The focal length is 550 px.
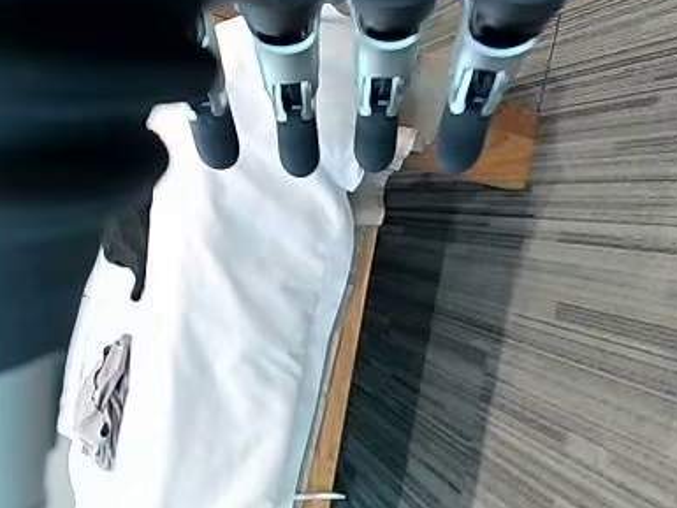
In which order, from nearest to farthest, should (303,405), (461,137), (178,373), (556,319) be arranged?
(461,137), (178,373), (303,405), (556,319)

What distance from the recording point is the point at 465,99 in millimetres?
144

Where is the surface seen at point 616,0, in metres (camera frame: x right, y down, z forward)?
(0.416, -0.382, 0.880)

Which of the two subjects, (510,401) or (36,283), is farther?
(510,401)

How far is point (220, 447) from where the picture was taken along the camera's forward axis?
790mm

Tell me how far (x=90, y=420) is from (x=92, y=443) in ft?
0.121

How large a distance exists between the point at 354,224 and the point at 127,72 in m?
0.773

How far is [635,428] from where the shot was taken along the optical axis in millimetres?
773

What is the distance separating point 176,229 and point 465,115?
0.659m

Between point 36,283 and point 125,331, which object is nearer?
point 36,283

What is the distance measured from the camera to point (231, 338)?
30.28 inches

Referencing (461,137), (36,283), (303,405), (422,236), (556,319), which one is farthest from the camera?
(422,236)

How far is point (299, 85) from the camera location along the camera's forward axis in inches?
5.89

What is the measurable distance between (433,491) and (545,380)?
1.174 feet

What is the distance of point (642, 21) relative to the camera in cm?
83.9

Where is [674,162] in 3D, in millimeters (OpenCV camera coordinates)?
(439, -120, 773)

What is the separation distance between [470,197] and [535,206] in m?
0.160

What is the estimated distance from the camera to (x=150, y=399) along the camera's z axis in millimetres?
781

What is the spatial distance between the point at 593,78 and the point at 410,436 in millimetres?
752

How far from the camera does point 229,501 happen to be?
801 millimetres

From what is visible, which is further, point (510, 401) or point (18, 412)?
point (510, 401)

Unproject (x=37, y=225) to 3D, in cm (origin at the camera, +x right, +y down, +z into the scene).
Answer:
(-3.4, -0.3, 6.0)

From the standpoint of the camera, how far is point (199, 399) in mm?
773
